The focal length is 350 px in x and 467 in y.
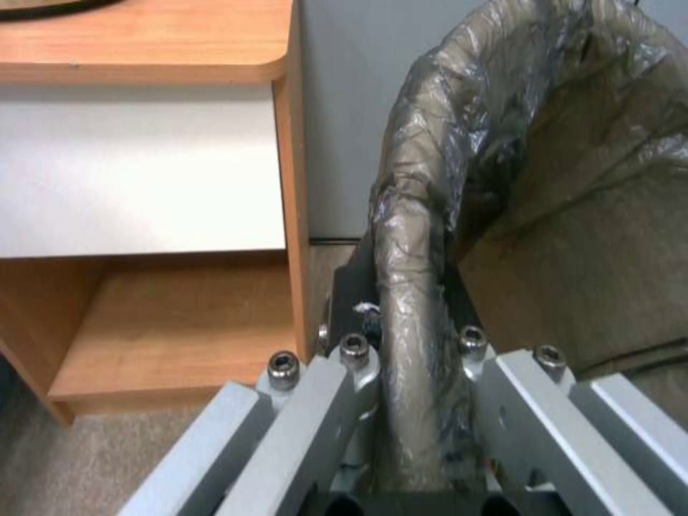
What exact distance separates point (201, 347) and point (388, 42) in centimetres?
46.4

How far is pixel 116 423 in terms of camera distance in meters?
0.539

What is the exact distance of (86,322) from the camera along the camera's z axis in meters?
0.562

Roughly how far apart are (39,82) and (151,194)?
0.096 meters

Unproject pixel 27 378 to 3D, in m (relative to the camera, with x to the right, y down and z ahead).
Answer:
(-0.425, 0.115, 0.471)

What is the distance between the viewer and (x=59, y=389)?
498 millimetres

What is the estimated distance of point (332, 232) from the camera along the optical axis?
76.1 cm

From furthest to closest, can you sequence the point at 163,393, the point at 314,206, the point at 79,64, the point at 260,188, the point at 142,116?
1. the point at 314,206
2. the point at 163,393
3. the point at 260,188
4. the point at 142,116
5. the point at 79,64

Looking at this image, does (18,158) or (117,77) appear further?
(18,158)

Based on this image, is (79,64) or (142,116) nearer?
(79,64)

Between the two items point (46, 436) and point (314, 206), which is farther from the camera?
point (314, 206)

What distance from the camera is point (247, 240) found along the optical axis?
14.29 inches

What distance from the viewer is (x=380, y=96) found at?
1.988 feet

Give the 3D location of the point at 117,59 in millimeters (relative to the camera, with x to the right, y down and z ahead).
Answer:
(-166, -113, 257)

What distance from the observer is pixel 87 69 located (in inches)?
9.91

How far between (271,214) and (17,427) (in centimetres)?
50.8

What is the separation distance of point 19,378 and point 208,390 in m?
0.331

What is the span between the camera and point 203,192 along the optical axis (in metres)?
0.326

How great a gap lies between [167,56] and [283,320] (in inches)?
14.65

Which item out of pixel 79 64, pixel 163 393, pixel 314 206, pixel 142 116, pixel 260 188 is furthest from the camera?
pixel 314 206

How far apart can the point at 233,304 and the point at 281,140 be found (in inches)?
13.57

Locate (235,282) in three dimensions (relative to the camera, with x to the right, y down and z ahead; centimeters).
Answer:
(-19.2, 2.4, 62.8)

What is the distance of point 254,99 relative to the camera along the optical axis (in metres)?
0.284
